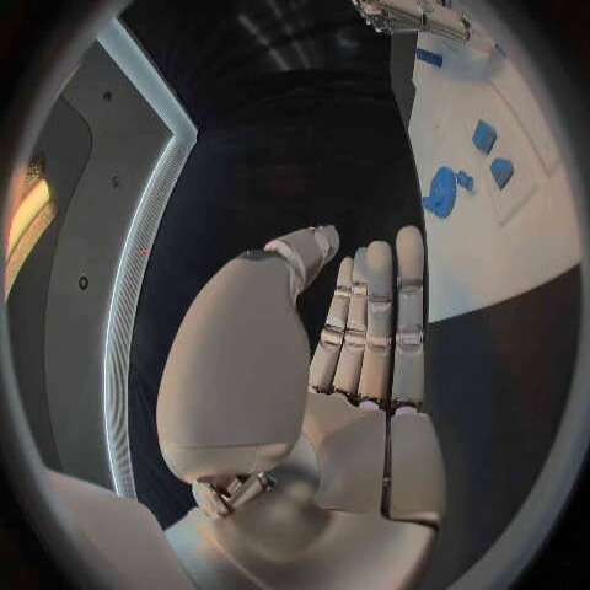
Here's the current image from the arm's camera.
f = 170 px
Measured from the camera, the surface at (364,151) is 0.732 metres away.
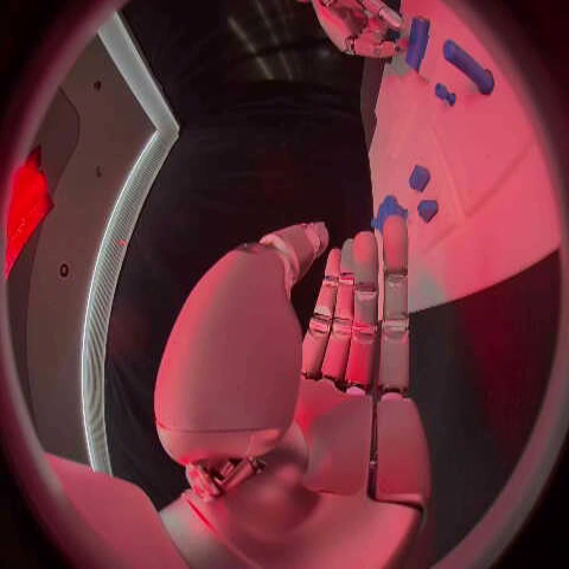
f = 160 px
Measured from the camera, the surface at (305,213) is 0.781 metres away.
